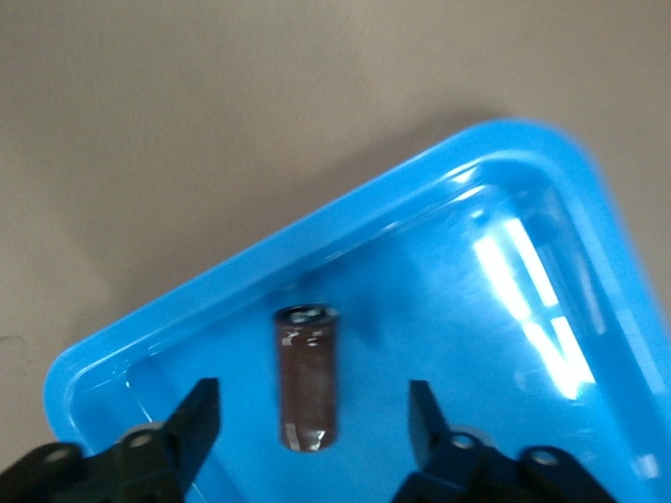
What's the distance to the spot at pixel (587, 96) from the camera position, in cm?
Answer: 16.3
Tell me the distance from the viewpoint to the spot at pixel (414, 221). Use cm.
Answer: 17.9
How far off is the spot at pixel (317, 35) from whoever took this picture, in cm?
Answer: 17.0
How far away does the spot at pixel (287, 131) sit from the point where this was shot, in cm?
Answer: 18.0
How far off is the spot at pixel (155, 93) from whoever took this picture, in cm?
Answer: 18.3
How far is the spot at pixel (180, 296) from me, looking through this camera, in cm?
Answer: 16.6
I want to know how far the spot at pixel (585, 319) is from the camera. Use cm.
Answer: 17.4
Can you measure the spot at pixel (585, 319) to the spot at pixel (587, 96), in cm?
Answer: 9.3
